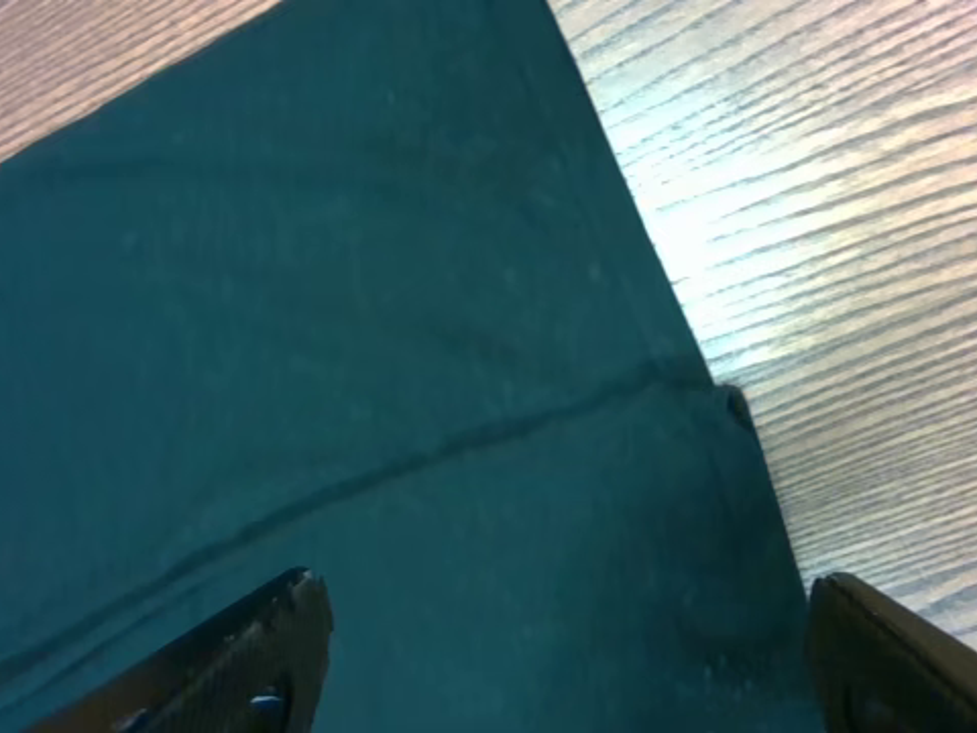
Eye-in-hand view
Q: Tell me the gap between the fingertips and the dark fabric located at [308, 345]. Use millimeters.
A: 216mm
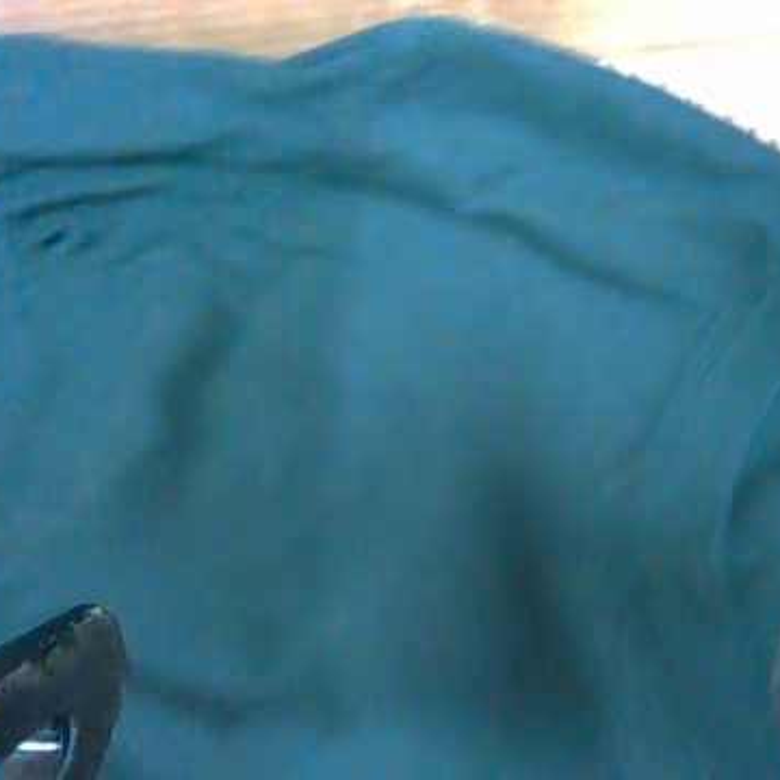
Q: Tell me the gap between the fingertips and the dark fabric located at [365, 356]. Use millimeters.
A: 152mm
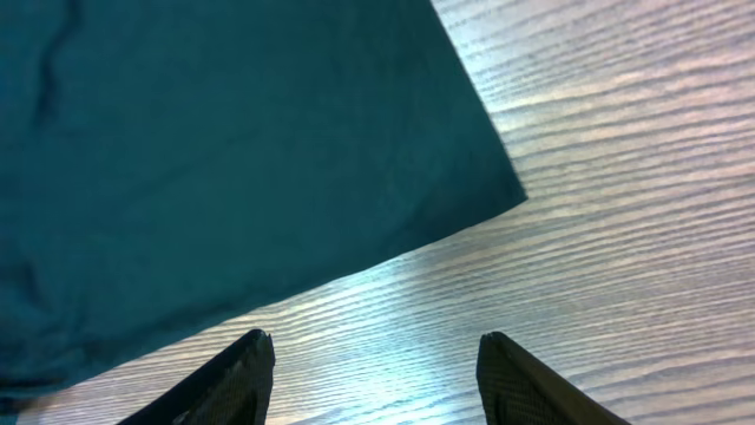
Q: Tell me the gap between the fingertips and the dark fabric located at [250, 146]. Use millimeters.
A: 186mm
